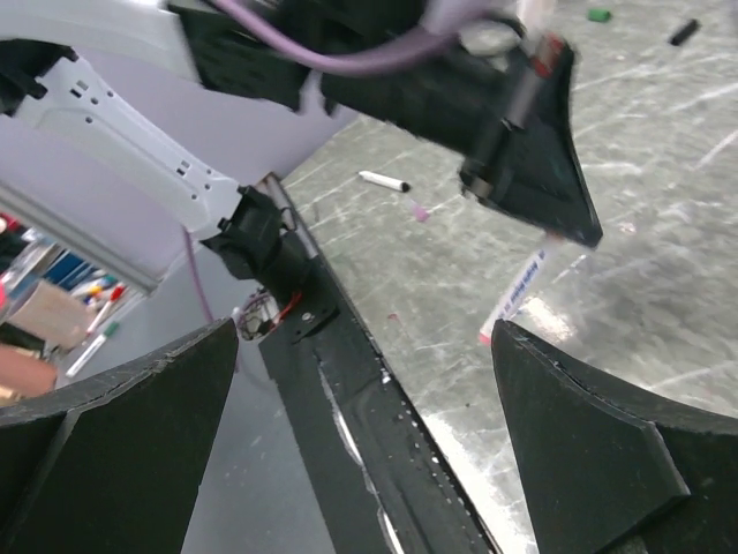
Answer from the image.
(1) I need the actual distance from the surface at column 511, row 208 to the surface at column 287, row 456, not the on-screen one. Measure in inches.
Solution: I get 13.1 in.
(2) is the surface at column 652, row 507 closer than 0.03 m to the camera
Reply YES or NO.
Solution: NO
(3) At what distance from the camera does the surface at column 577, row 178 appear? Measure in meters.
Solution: 0.287 m from the camera.
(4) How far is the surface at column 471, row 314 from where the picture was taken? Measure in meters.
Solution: It's roughly 0.443 m from the lens.
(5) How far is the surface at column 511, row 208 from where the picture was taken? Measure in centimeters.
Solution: Looks like 28.8 cm.
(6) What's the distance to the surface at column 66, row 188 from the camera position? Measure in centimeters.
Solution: 68.7 cm from the camera.
